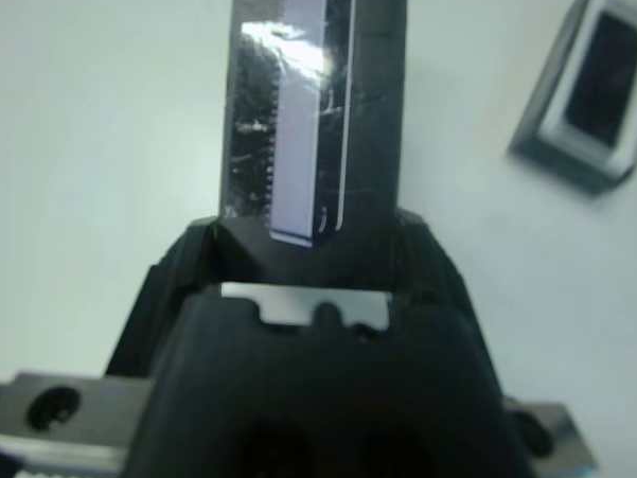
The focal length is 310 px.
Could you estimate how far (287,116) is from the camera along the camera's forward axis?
0.097m

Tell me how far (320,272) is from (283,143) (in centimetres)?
4.2

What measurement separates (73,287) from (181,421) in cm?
13.7

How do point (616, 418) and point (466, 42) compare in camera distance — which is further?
point (466, 42)

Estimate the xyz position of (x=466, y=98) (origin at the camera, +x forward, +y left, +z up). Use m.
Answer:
(0.169, -0.078, 0.074)

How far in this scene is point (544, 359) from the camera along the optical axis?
0.137 metres

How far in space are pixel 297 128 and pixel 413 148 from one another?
84mm

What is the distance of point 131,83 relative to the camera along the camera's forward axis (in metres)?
0.165

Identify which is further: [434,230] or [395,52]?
[434,230]

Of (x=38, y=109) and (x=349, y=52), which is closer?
(x=349, y=52)

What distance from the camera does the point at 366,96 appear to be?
9.7cm

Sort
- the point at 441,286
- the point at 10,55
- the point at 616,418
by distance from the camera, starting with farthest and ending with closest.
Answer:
the point at 10,55
the point at 616,418
the point at 441,286

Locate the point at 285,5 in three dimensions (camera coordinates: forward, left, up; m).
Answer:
(0.099, 0.010, 0.073)

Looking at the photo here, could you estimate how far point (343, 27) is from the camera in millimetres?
97

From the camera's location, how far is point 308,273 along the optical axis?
0.314ft

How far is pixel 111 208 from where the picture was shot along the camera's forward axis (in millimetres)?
147

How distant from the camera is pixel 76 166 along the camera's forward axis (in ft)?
0.499

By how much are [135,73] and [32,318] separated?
0.134 metres

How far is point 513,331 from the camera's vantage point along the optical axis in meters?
0.140

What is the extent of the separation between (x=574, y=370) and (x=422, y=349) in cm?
13.2

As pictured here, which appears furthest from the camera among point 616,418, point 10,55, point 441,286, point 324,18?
point 10,55

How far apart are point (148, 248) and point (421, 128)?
0.481ft

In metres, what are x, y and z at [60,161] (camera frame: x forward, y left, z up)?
(0.153, 0.131, 0.039)
